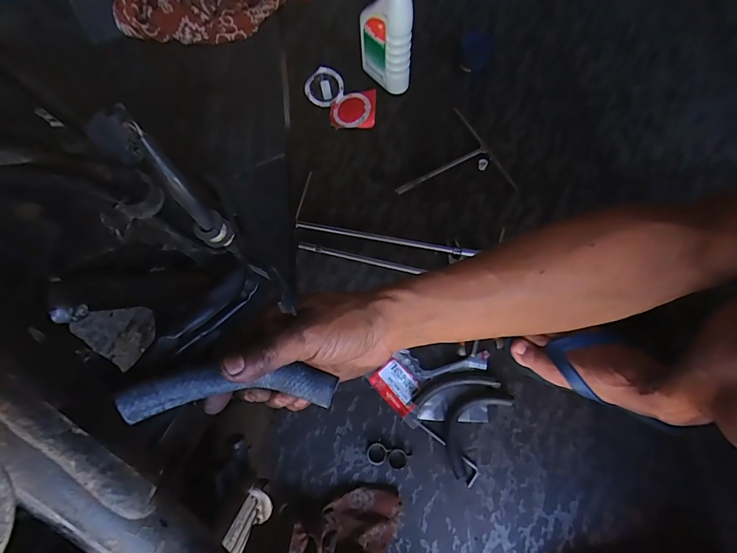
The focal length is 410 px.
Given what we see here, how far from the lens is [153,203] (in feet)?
0.618

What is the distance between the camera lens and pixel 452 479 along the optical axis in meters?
0.535

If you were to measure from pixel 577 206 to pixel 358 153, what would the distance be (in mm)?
363

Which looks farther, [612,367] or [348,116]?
[348,116]

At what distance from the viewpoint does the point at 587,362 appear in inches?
20.01

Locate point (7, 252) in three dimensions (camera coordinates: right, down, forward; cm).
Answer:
(-10.6, -0.7, 12.5)

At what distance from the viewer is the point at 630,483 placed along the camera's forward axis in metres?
0.517

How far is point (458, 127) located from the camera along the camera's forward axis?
692mm

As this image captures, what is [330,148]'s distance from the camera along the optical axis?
690mm

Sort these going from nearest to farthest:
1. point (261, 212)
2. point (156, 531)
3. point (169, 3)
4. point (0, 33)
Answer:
point (156, 531) < point (261, 212) < point (169, 3) < point (0, 33)

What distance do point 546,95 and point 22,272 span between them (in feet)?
2.566

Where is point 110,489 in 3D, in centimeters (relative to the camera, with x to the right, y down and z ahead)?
(-6.0, 5.0, 9.9)

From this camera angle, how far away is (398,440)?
0.554m

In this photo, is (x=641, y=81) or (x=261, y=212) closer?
(x=261, y=212)

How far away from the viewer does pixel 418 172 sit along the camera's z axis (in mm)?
675

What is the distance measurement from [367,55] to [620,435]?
2.282ft

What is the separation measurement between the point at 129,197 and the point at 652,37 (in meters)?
0.943

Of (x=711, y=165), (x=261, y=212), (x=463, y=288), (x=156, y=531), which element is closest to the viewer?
(x=156, y=531)

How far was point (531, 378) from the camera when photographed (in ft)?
1.847

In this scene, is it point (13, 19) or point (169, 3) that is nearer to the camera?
point (169, 3)

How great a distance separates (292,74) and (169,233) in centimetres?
63.0

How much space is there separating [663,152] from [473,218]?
0.332 metres

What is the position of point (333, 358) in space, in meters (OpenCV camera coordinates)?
(-0.024, 0.057, 0.289)
